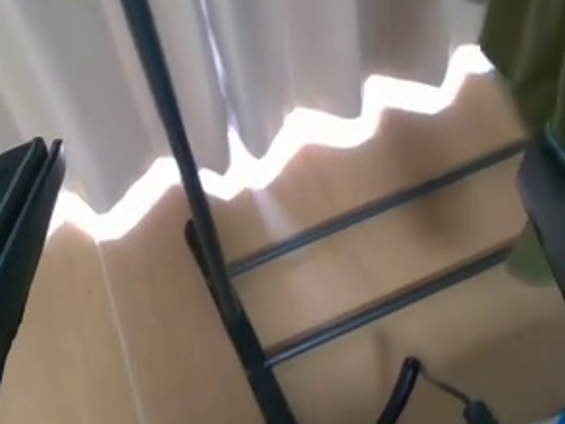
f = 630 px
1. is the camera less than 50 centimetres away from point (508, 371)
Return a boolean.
false
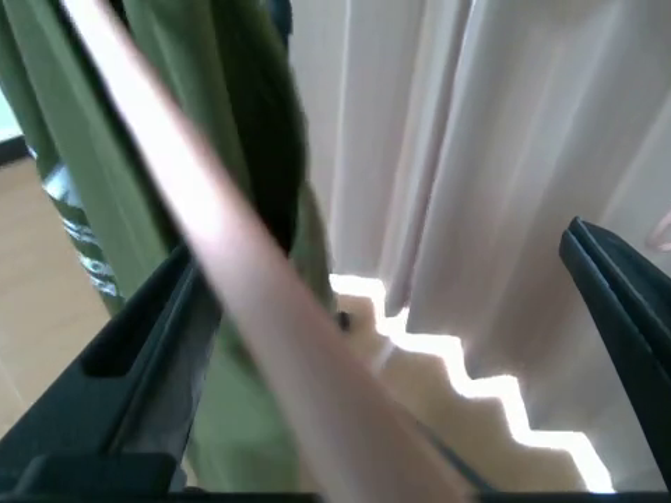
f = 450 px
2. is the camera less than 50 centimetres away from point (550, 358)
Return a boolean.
false
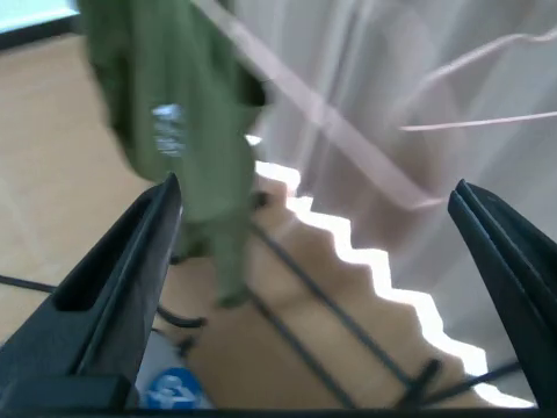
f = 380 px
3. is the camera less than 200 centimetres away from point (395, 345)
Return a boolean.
true
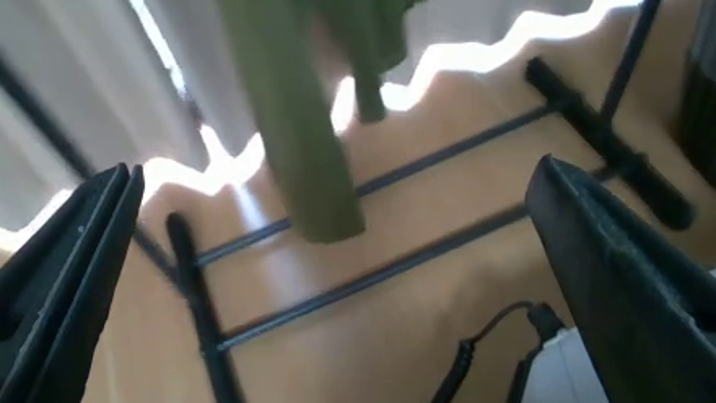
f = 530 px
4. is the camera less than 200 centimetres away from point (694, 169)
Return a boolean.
true
